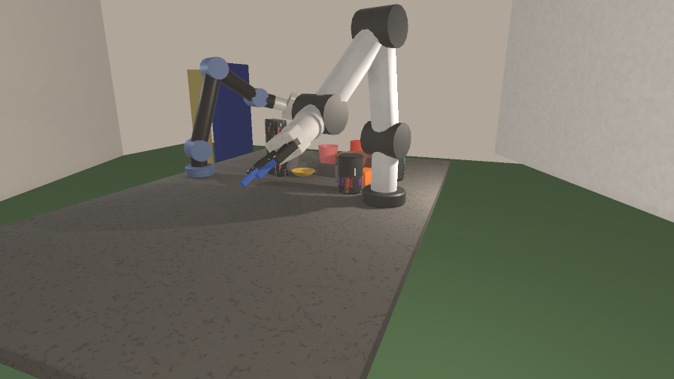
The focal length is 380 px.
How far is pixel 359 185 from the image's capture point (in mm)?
1086

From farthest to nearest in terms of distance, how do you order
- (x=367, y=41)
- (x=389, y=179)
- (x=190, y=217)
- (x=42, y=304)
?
(x=389, y=179) → (x=190, y=217) → (x=367, y=41) → (x=42, y=304)

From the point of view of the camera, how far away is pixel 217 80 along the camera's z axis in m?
1.246

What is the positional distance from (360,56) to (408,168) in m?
0.658

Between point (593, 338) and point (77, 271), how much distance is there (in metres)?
1.909

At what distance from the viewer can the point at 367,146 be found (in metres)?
0.968

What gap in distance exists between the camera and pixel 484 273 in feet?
7.179

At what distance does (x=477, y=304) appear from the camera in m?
1.881

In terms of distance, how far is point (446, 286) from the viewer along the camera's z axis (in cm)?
204.0

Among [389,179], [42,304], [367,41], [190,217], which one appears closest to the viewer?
[42,304]

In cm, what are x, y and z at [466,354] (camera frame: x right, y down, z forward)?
(52.8, 67.2, 152.9)

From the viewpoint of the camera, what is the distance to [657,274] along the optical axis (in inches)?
86.23

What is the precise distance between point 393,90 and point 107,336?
2.415 feet

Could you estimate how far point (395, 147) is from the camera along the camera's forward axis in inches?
36.45

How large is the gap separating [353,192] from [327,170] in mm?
231

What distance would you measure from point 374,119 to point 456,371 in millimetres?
1068

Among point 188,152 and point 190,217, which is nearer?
point 190,217

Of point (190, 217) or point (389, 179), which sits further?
point (389, 179)

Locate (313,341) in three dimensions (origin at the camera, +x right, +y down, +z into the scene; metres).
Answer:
(-0.029, 0.189, 0.468)

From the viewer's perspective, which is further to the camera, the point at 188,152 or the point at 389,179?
the point at 188,152

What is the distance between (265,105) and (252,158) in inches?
10.06

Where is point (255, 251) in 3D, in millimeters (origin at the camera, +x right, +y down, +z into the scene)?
(-155, 118, 716)

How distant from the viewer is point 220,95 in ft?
8.684
